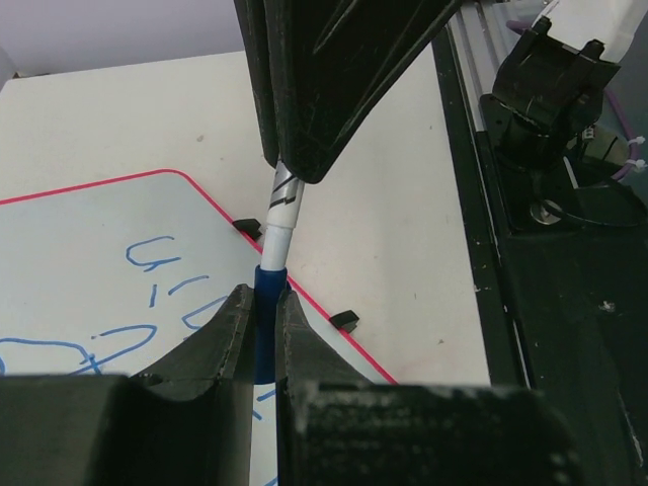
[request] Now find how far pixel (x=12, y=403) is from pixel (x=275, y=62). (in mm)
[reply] 109 mm
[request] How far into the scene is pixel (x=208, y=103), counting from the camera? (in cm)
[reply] 61.7 cm
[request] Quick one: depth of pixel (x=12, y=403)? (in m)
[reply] 0.030 m
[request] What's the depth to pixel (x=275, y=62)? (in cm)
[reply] 12.0 cm
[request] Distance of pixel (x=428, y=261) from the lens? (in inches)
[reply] 18.0 in
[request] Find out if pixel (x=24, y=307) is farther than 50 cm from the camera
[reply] no
